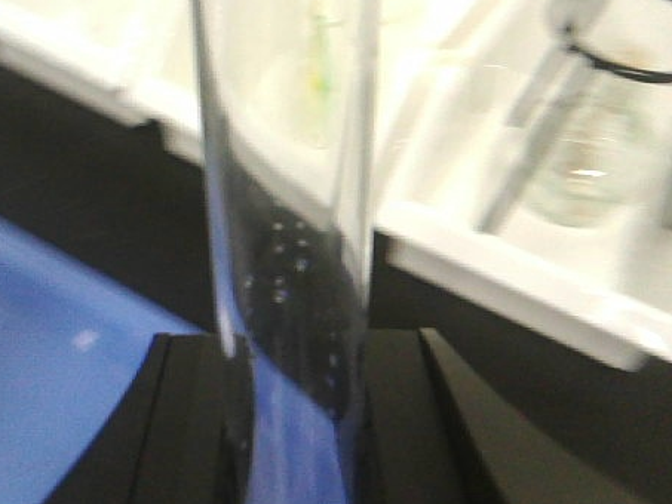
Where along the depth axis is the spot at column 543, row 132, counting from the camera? Around 405 millimeters
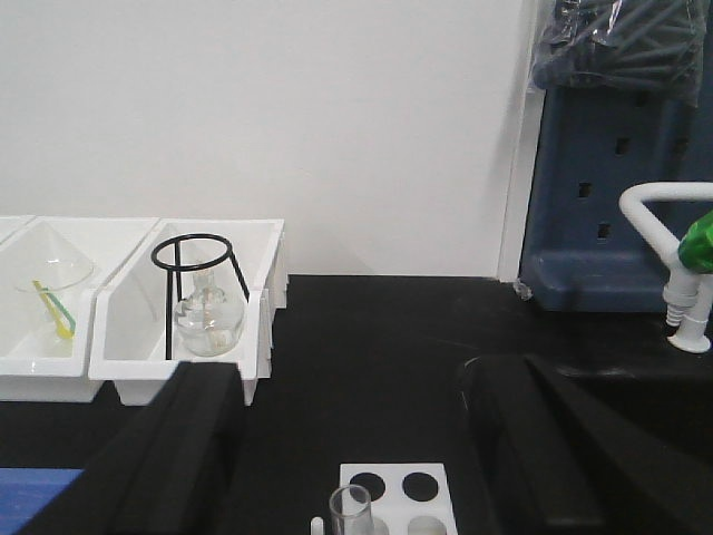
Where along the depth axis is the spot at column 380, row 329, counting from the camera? Around 671 millimeters
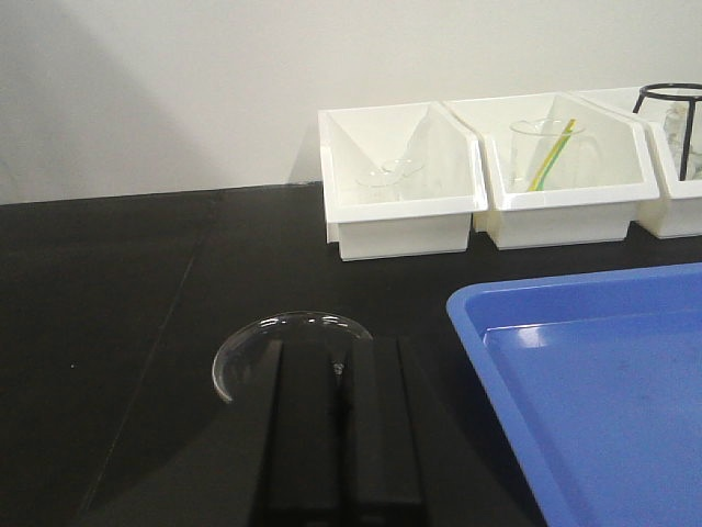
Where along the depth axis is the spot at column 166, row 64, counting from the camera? Around 716 millimeters
